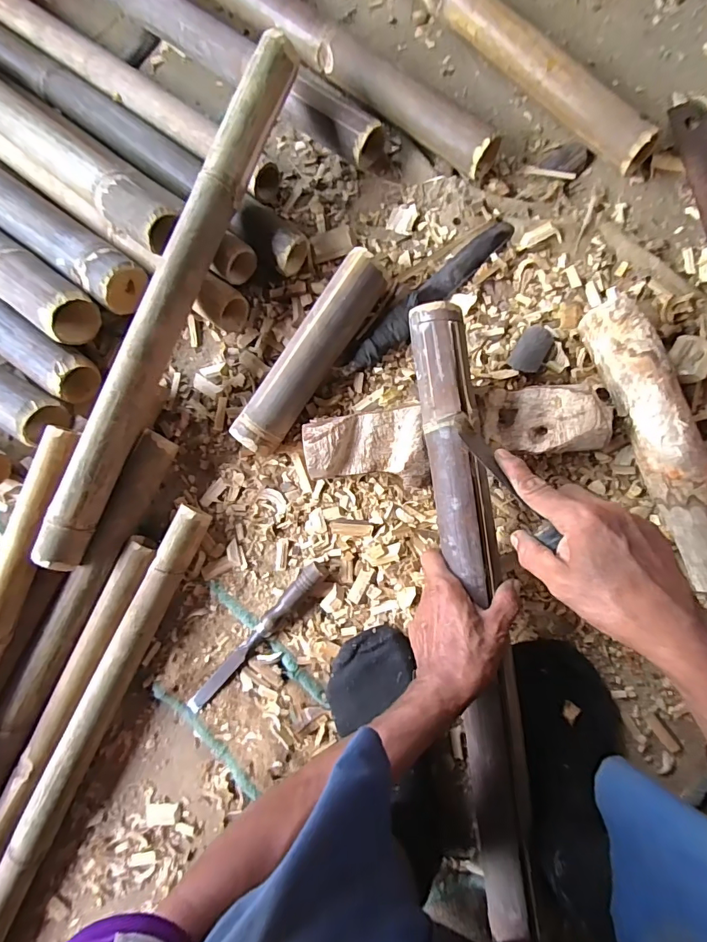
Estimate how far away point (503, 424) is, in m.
0.480
